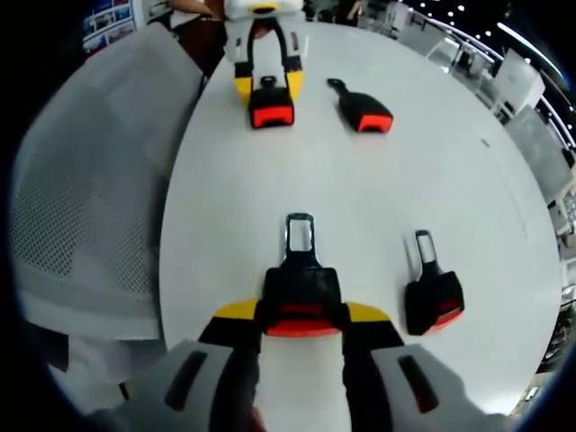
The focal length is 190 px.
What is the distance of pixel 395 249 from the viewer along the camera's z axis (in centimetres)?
14.3

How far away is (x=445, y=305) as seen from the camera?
0.095 meters

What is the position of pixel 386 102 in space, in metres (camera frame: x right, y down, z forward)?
(0.152, -0.194, 0.242)

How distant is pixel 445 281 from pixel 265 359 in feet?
0.485

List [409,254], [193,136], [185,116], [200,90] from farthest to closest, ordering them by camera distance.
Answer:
1. [200,90]
2. [185,116]
3. [193,136]
4. [409,254]

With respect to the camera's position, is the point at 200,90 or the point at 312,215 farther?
the point at 200,90

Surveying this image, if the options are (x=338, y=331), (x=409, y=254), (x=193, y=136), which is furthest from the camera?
(x=193, y=136)

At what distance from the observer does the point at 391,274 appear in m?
0.135

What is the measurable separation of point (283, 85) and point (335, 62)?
0.635ft

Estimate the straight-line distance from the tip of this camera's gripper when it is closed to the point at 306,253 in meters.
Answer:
0.040

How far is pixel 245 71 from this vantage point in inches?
6.68

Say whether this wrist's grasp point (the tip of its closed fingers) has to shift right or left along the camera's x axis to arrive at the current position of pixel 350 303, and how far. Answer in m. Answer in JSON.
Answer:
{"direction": "right", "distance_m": 0.029}

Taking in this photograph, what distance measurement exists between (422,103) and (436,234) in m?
0.294

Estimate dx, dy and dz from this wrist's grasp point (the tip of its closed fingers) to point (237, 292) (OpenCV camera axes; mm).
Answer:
(-46, -9, 3)

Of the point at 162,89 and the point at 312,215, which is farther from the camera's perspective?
the point at 162,89

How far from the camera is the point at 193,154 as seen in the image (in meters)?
0.182

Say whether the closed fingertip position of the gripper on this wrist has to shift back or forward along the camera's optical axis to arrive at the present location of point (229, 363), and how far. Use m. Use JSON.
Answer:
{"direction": "back", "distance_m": 0.076}

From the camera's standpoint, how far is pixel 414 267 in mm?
137

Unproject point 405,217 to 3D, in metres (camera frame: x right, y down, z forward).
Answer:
(0.104, -0.002, 0.156)

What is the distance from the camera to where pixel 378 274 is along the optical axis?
0.444ft

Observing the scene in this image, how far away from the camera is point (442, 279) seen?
11.0 centimetres

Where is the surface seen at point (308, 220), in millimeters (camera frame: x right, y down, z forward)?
(11, 0, 152)

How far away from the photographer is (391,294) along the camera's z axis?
0.128m

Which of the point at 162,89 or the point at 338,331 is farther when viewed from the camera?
the point at 162,89

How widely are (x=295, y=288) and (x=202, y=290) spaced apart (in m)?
0.074

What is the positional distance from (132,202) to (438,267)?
0.289m

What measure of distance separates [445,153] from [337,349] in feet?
0.937
